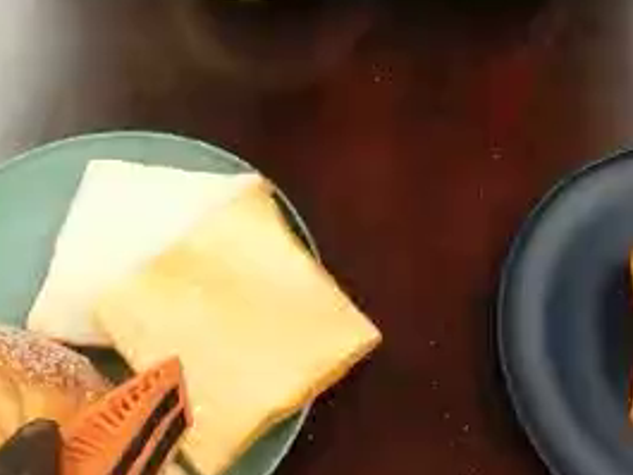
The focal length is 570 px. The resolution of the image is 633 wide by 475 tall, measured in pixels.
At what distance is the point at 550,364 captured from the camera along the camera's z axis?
304 mm

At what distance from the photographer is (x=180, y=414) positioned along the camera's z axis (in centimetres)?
18.4

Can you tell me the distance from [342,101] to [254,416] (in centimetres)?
22.5

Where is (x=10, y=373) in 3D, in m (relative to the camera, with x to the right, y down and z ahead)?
(-0.140, 0.064, 0.287)

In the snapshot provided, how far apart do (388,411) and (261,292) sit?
3.81 inches

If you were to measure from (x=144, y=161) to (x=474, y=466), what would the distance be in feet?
0.89

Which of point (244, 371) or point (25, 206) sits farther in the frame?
point (25, 206)

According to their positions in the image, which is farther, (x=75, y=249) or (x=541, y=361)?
(x=75, y=249)

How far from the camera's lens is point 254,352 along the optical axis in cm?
29.7

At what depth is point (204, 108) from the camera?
0.42 metres

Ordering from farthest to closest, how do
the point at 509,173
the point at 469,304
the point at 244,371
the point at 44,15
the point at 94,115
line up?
the point at 44,15 > the point at 94,115 > the point at 509,173 > the point at 469,304 > the point at 244,371

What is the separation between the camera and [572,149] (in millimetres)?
369

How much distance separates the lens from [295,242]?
1.036 feet

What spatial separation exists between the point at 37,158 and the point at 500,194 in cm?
29.5

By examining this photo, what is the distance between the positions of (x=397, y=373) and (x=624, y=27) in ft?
1.03

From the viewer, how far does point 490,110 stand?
38.9 cm

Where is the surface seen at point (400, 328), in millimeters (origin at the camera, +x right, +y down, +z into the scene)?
(50, 54, 332)

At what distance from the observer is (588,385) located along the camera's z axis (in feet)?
0.98

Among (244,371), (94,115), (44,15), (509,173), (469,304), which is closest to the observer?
(244,371)

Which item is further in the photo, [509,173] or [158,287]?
[509,173]

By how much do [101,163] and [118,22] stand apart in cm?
14.0

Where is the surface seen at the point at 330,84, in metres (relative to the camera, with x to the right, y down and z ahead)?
(0.011, -0.108, 0.414)

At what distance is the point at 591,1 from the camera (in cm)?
42.1
